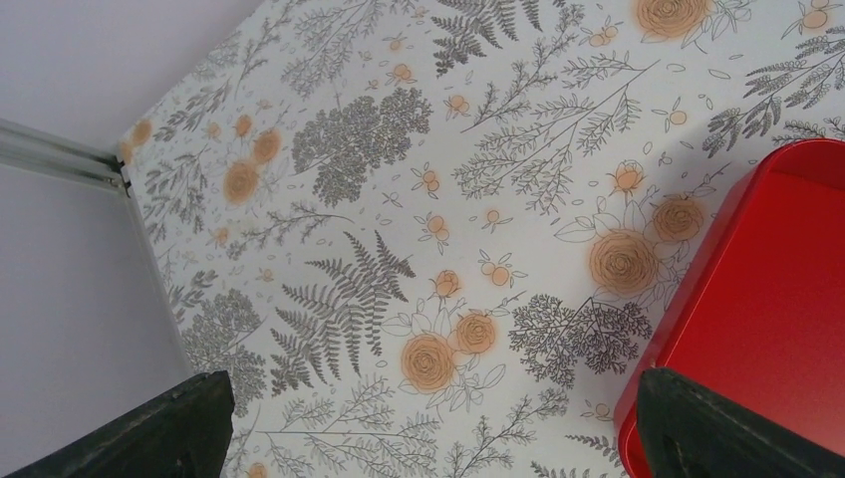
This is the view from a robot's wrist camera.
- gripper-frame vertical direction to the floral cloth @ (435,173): Down
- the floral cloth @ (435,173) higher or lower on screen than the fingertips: Higher
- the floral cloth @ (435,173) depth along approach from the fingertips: 9.6 inches
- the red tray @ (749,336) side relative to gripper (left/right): Right
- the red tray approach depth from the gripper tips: 4.8 inches
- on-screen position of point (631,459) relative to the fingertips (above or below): Below
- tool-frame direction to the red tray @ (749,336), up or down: Down
